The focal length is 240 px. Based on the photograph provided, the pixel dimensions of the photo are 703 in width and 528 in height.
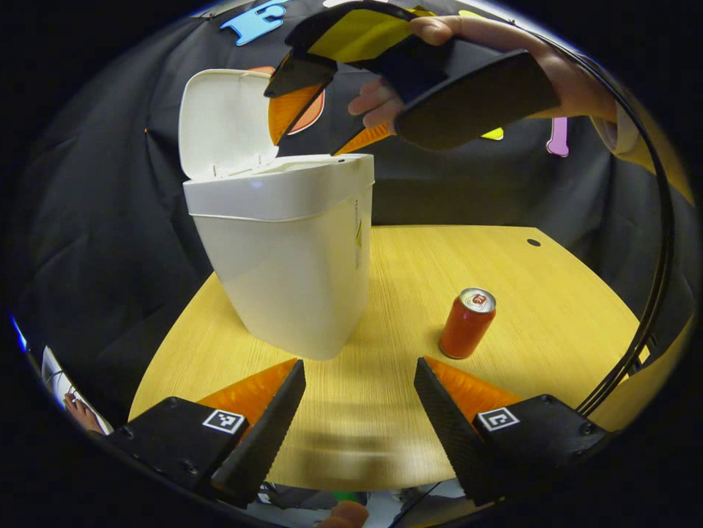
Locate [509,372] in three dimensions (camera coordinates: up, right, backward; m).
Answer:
(-0.183, 0.234, -0.255)

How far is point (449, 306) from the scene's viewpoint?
39.8 cm

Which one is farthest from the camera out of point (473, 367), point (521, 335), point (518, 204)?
point (518, 204)

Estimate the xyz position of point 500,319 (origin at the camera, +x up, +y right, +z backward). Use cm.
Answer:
(-11.5, 27.2, -35.5)

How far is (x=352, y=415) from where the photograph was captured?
0.23m

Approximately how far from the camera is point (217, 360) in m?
0.30

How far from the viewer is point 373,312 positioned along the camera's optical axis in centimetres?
39.9

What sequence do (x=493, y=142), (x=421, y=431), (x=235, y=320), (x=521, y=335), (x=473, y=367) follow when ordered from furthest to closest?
1. (x=493, y=142)
2. (x=235, y=320)
3. (x=521, y=335)
4. (x=473, y=367)
5. (x=421, y=431)

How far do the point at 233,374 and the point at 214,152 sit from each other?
1.169ft

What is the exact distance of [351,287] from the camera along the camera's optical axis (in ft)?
1.01

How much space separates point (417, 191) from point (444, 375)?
596 mm

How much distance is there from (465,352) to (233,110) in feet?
1.68

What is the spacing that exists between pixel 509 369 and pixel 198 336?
20.80 inches

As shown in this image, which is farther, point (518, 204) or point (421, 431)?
point (518, 204)

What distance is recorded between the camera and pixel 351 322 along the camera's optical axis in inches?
13.49

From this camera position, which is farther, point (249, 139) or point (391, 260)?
point (391, 260)

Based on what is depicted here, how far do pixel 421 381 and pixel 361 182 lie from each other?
231mm

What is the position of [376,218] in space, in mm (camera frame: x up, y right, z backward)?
(150, 71, -668)

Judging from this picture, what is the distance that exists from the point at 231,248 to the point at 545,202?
0.94 m

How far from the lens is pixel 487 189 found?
59.6 centimetres

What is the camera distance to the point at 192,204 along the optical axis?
0.706ft

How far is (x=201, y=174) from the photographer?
234 millimetres

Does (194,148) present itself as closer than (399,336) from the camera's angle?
Yes
